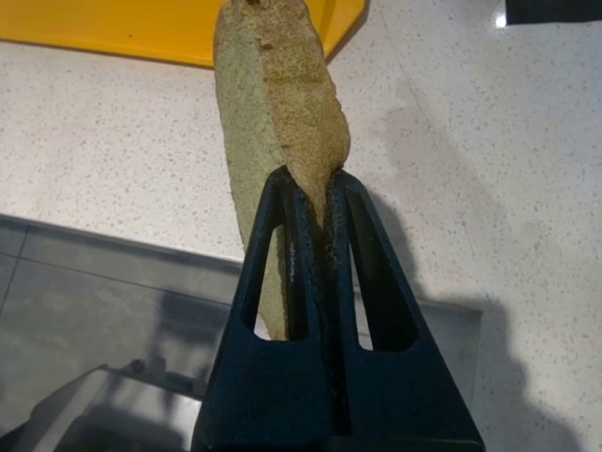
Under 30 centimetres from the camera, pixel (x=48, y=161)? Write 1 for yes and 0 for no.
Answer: 0
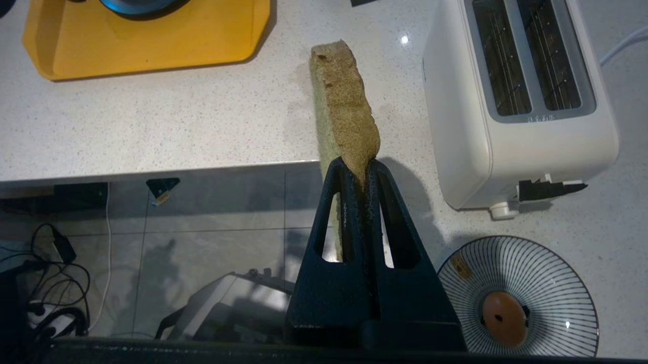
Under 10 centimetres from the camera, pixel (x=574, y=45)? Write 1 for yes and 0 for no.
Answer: 0
